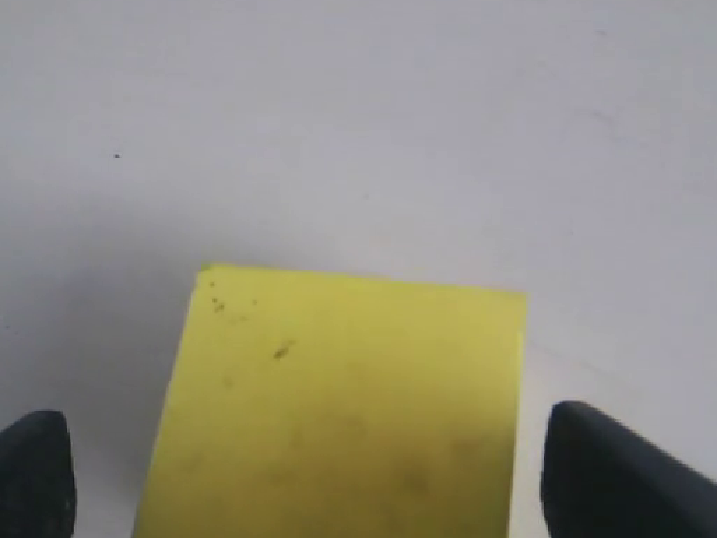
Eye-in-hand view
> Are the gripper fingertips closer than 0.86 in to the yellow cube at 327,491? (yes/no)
Yes.
